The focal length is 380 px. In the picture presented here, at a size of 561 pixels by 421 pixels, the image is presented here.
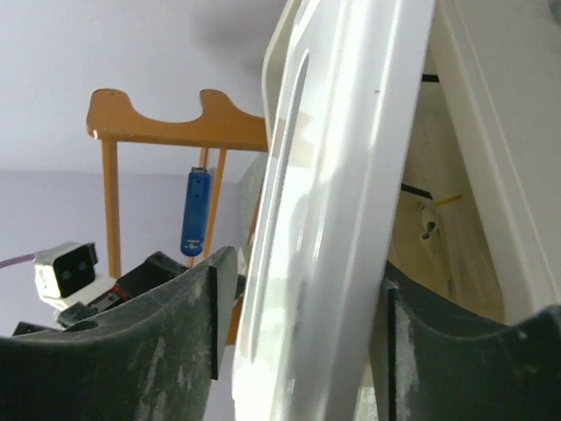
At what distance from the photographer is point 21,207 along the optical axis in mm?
915

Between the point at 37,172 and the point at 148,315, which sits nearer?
the point at 148,315

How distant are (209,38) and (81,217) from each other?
0.618 m

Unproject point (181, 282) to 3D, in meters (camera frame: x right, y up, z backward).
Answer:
(-0.027, -0.020, -0.110)

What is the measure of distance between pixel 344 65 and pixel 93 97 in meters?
0.460

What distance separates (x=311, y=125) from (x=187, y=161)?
2.847 ft

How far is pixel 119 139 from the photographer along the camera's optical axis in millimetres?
443

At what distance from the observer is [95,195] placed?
0.974m

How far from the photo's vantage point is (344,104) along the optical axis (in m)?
0.109

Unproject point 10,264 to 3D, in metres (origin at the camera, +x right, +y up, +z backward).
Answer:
(-0.586, -0.118, -0.879)

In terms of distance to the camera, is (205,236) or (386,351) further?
(205,236)

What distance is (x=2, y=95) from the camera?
64.5 cm

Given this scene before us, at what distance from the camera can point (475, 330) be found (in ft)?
0.218

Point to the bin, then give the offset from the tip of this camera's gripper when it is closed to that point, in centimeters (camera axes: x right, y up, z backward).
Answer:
(338, 175), offset (0.9, 2.8, 4.1)

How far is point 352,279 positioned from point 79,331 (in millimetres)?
67

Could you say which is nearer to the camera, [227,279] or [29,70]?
[227,279]

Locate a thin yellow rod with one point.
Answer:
(448, 200)

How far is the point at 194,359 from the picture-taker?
0.347 feet

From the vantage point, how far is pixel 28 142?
80.8 centimetres
